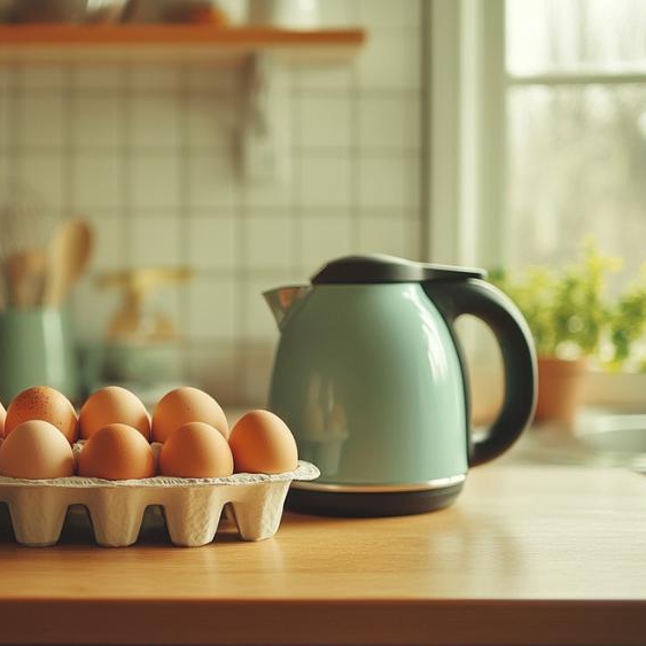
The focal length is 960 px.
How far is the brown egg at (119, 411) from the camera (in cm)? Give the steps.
Edge pixels: (78, 416), (150, 416)
Real span ≈ 5.9 cm
Span in the image = 150 - 78 = 72 px
Distance from the camera = focal length * real span / span in the image = 960 * 5.9 / 72 = 78.7 cm
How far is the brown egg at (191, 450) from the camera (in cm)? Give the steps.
Edge pixels: (159, 454), (232, 454)
Real span ≈ 5.3 cm
Span in the image = 232 - 159 = 73 px
Distance from the camera = focal length * real span / span in the image = 960 * 5.3 / 73 = 69.7 cm
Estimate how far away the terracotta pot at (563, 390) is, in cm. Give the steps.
Edge pixels: (559, 357), (559, 423)
Real span ≈ 11.3 cm
Span in the image = 423 - 357 = 66 px
Distance from the camera = focal length * real span / span in the image = 960 * 11.3 / 66 = 164.4 cm
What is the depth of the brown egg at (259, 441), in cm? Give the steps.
Edge pixels: (228, 441), (296, 441)
Real span ≈ 5.1 cm
Span in the image = 296 - 228 = 68 px
Distance from the camera = focal length * real span / span in the image = 960 * 5.1 / 68 = 72.0 cm
